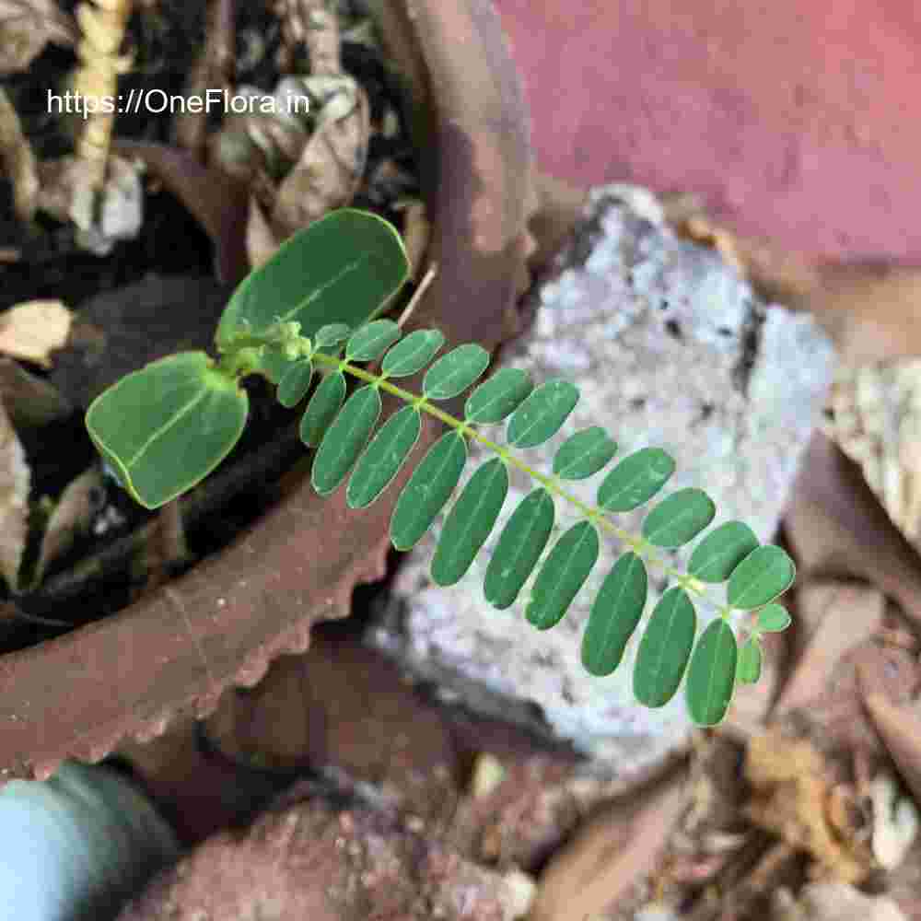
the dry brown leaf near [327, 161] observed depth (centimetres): 27.0
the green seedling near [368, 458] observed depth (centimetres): 21.6
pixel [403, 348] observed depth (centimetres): 21.9
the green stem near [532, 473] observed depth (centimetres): 20.8
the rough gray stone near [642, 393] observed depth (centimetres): 28.7
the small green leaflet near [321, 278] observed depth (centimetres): 23.9
